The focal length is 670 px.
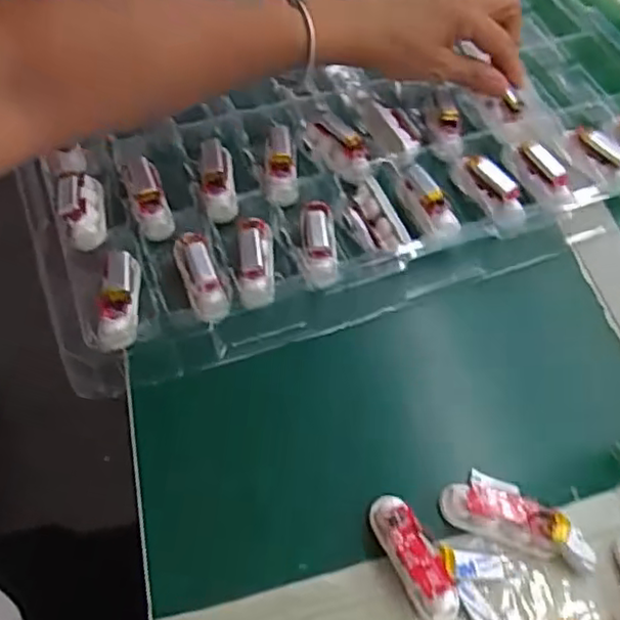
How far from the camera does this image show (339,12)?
43.9cm

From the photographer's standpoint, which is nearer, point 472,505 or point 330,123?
point 472,505

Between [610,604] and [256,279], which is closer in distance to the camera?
[610,604]

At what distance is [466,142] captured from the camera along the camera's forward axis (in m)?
0.47

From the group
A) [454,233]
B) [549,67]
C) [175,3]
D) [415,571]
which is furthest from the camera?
[549,67]

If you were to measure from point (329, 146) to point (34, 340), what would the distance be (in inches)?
26.70

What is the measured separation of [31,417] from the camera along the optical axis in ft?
3.47

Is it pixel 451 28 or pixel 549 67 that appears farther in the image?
pixel 549 67

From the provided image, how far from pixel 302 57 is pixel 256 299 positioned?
0.504 ft

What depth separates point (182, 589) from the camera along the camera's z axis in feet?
1.10

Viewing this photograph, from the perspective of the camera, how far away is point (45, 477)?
3.495 ft

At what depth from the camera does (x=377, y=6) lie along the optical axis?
0.43 meters

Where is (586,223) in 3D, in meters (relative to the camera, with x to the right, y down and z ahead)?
(0.188, -0.059, 0.448)

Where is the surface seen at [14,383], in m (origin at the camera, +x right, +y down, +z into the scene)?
(-0.458, 0.112, 1.045)

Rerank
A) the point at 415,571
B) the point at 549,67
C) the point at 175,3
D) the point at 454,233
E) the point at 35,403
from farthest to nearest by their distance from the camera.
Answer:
the point at 35,403, the point at 549,67, the point at 454,233, the point at 175,3, the point at 415,571

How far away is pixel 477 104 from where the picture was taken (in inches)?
19.58

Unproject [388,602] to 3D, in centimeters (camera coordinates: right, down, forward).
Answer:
(3.8, 14.2, 33.2)

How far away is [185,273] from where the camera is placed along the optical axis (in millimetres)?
406

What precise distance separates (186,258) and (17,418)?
30.72 inches

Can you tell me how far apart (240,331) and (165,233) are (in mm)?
89

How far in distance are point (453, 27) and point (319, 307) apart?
0.701 ft

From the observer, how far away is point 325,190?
0.44 m

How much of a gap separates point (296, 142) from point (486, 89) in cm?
14.3
